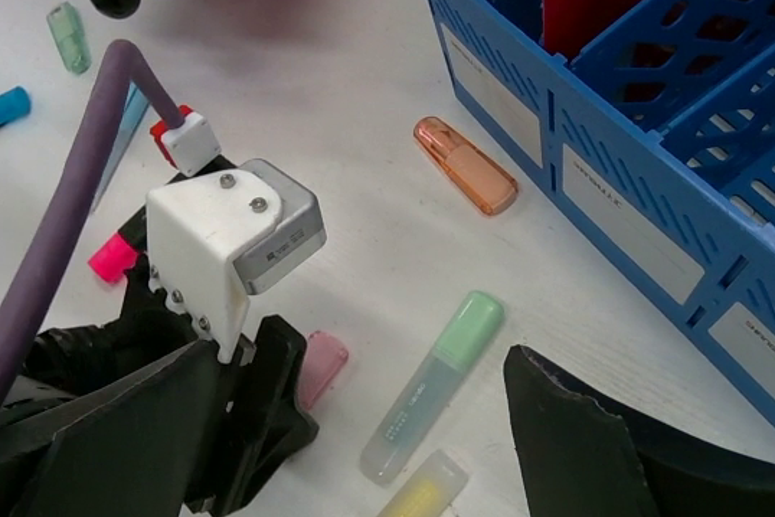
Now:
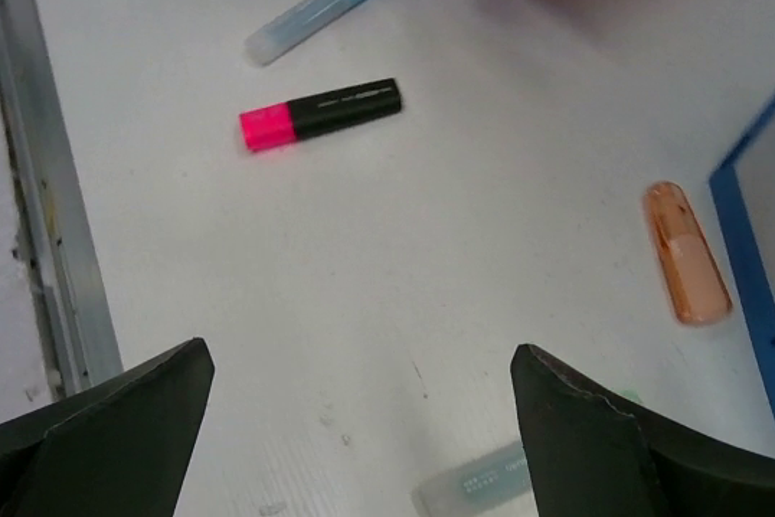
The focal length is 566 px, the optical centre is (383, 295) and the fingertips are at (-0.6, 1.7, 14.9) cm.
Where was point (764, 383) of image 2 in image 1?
[574, 225]
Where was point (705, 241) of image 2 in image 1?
[473, 145]
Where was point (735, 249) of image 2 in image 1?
[499, 138]
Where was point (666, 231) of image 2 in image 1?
[441, 154]
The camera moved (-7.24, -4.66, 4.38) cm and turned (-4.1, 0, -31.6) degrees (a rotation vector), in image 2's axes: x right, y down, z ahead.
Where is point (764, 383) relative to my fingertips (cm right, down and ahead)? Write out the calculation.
Match in image 1: (574, 225)
Lens distortion: small
Without the rotation = (574, 225) rotated by (4.1, 0, 31.6) degrees = (594, 297)
Disparity in x = 594 - 764 = -170 px
Pixels from centre = 594 - 383 = 211 px
Depth = (focal length * move right - pixels from centre * move ahead) / disparity = (566 * (-7.24) - 211 * 4.38) / (-170) = (-4097.84 - 924.18) / (-170) = -5022.02 / (-170) = 29.5 cm
Right of the camera ≈ 20.1 cm
Down from the camera ≈ 4.7 cm
From the fingertips = (right, down, depth) - fingertips = (20.1, 4.7, 29.5) - (-0.6, 1.7, 14.9) = (20.7, 3.0, 14.6) cm
Between the fingers? no
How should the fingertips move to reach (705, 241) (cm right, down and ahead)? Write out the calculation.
Match in image 1: (473, 145)
Lens distortion: small
Without the rotation = (473, 145) rotated by (4.1, 0, 31.6) degrees = (552, 174)
Disparity in x = 552 - 705 = -153 px
Pixels from centre = 552 - 383 = 169 px
Depth = (focal length * move right - pixels from centre * move ahead) / disparity = (566 * (-7.24) - 169 * 4.38) / (-153) = (-4097.84 - 740.22) / (-153) = -4838.06 / (-153) = 31.6 cm
Right of the camera ≈ 18.2 cm
Down from the camera ≈ -3.0 cm
From the fingertips = (right, down, depth) - fingertips = (18.2, -3.0, 31.6) - (-0.6, 1.7, 14.9) = (18.8, -4.7, 16.7) cm
Between the fingers? no
